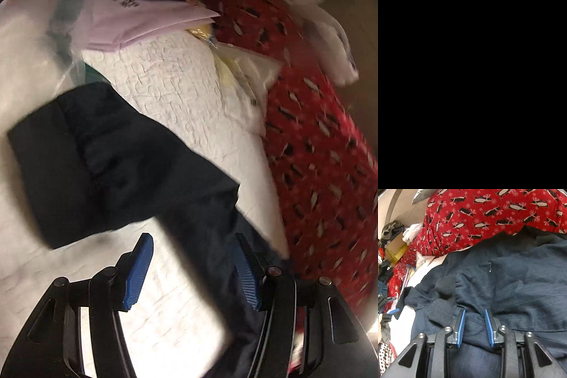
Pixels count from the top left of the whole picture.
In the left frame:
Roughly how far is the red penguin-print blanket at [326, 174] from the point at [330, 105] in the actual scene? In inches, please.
Roughly 4.9 in.

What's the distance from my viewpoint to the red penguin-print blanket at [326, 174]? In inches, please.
10.0 in or so.

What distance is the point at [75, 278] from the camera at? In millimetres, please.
It's about 83 mm away.

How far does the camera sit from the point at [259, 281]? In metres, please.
0.070 m.

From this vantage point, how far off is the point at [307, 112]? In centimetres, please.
Roughly 23.6 cm.

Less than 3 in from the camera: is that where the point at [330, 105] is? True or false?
false

